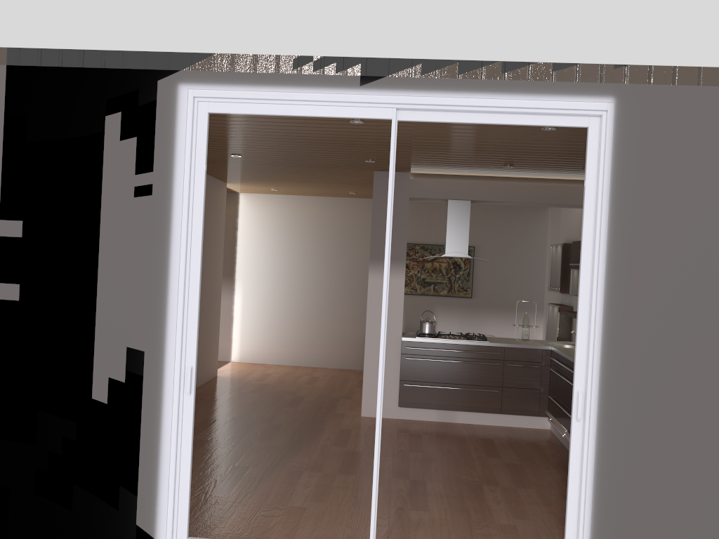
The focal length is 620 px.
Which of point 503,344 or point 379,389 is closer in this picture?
point 379,389

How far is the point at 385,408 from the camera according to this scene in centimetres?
683

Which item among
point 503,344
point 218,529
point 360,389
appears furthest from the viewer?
point 360,389

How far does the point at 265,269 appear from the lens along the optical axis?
990 cm

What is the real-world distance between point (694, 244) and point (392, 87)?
1.79 m

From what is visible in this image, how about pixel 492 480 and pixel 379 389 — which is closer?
pixel 379 389

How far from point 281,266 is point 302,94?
660 centimetres

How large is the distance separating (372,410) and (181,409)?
3629 mm

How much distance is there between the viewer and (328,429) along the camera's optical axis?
246 inches

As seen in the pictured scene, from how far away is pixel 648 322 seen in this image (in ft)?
10.7

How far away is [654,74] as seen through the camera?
326 cm

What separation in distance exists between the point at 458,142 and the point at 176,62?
2.40 meters

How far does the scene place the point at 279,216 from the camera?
9876 millimetres

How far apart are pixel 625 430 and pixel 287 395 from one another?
16.5 ft

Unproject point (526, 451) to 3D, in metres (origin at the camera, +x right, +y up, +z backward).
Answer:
(1.57, -1.71, -5.84)

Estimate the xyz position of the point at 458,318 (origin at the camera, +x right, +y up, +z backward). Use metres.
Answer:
(1.53, -0.77, -9.68)

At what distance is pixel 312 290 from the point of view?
32.3 feet

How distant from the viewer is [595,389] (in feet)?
10.8

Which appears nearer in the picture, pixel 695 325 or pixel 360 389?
pixel 695 325

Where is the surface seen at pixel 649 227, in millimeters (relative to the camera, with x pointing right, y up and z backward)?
(1519, 223, -3266)

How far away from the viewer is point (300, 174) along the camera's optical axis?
7.40 meters

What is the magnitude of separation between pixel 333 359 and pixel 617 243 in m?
6.96

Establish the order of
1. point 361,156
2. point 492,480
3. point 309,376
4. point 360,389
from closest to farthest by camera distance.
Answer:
1. point 492,480
2. point 361,156
3. point 360,389
4. point 309,376
